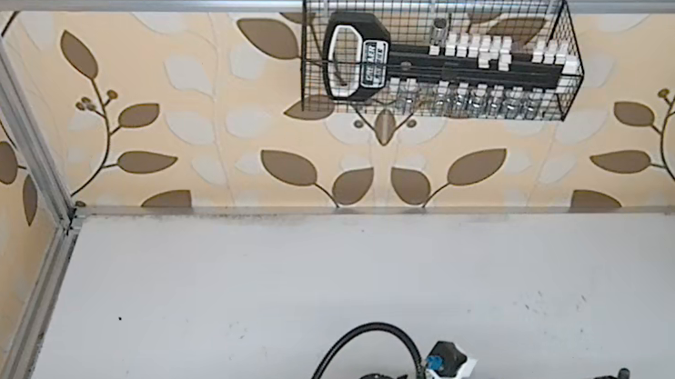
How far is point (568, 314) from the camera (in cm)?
108.5
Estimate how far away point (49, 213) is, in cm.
123.7
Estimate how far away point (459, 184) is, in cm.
122.0
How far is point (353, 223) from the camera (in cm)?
122.4
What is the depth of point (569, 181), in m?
1.20
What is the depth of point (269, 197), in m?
1.24
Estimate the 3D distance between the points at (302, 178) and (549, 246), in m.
0.46
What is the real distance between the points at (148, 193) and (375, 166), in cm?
42.4
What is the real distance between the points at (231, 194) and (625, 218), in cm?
72.6
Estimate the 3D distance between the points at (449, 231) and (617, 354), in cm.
35.4
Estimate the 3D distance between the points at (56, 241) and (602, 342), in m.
0.98
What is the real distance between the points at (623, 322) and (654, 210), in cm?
29.5
